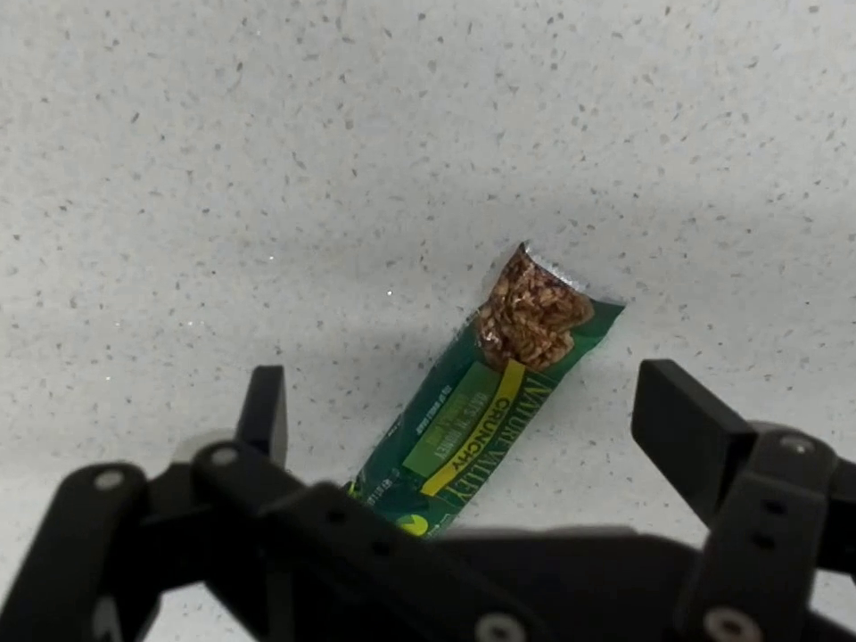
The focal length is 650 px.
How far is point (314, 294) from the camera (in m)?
0.252
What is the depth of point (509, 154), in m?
0.232
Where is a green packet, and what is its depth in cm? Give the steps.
Position in the image: (539, 324)
Edge pixels: (435, 363), (524, 427)
Apparent size = sqrt((524 - 435)^2 + (427 - 363)^2) = 110 px
Actual size ≈ 4.2 cm
Distance = focal length * actual size / apparent size = 650 * 4.2 / 110 = 24.8 cm
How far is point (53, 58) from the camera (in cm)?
21.6
